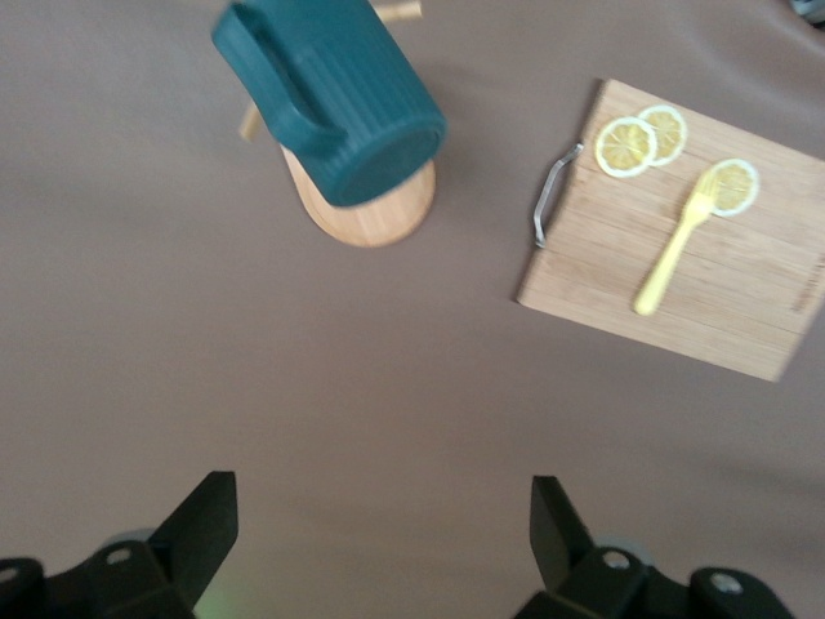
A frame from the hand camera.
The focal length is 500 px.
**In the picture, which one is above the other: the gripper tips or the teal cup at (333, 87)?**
the teal cup at (333, 87)

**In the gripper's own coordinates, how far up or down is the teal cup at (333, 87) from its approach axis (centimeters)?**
16.0cm up

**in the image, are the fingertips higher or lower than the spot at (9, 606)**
higher

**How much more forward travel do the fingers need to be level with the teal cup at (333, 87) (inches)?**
3.0in

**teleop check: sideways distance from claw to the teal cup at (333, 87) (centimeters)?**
2.8cm left

